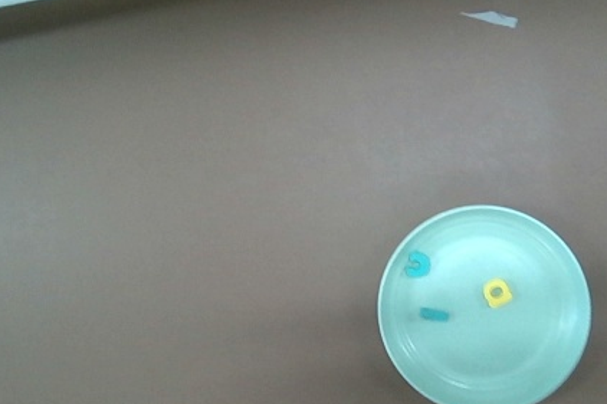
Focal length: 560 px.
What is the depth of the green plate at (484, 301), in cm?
52.3
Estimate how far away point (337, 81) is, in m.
0.569
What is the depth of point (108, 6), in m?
0.604
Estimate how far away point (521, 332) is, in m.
0.539
